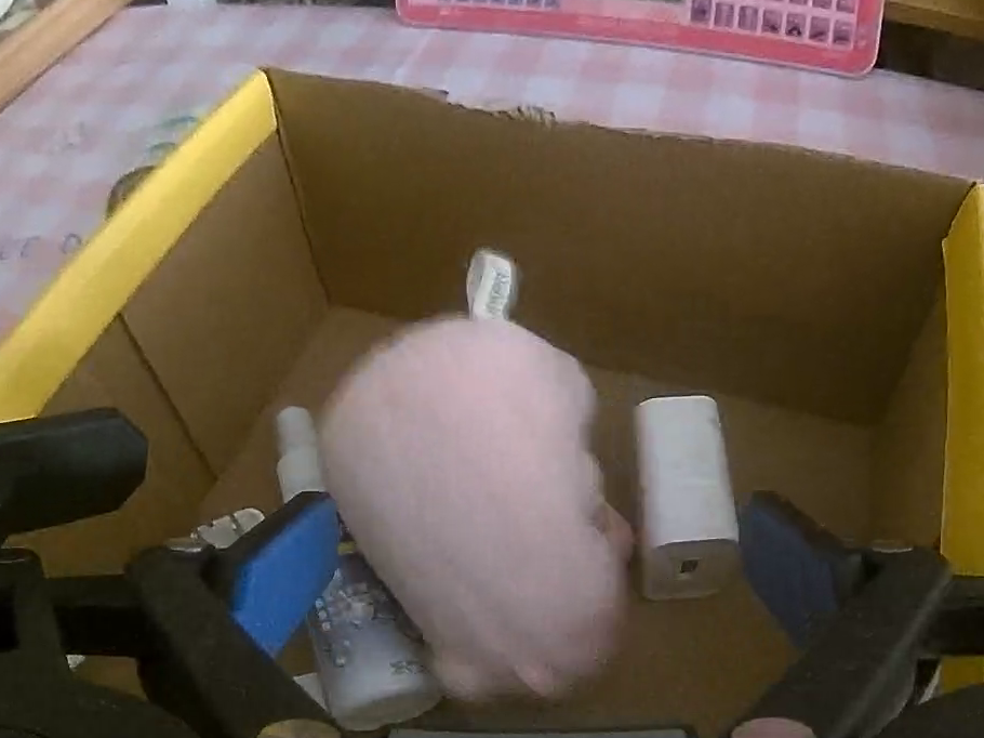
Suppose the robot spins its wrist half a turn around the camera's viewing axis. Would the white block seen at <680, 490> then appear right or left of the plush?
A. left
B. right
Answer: A. left
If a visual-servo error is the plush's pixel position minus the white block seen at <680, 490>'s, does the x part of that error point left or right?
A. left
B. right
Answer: A. left
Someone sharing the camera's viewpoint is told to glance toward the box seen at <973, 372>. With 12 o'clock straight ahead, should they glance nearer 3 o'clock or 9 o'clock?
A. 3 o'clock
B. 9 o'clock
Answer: A. 3 o'clock
